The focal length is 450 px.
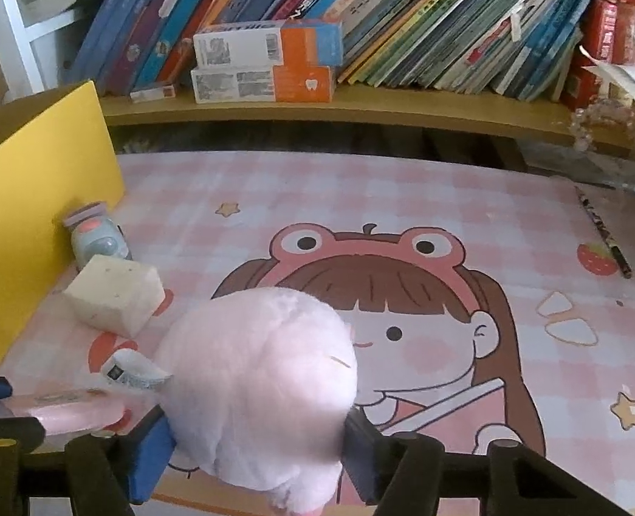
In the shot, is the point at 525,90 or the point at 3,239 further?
the point at 525,90

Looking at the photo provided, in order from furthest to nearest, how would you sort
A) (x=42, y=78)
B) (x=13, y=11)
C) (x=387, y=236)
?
(x=42, y=78), (x=13, y=11), (x=387, y=236)

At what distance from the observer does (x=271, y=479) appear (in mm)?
121

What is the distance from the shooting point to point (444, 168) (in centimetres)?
41.7

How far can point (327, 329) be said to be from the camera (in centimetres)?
13.9

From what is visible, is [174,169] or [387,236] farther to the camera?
[174,169]

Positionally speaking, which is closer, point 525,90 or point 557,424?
point 557,424

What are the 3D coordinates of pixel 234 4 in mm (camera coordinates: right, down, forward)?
(-80, -279, 435)

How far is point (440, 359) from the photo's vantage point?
0.249m

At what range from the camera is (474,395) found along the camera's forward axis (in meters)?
0.229

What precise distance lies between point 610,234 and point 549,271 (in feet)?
0.323

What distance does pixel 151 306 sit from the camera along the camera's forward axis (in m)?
0.275

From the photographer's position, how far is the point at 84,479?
0.066 meters

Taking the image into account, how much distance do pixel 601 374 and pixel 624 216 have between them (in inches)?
7.92

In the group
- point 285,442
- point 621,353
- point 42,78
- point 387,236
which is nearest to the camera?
point 285,442

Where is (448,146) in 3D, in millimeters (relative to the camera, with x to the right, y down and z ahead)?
(185, -157, 603)

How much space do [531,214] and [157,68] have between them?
0.436 m

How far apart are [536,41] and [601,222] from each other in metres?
0.210

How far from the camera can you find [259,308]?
13.9 cm

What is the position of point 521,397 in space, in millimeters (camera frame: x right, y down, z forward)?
(116, 73, 227)

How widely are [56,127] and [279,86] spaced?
0.224 meters

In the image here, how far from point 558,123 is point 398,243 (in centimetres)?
25.4

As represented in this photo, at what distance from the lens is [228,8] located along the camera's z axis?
43.6 cm
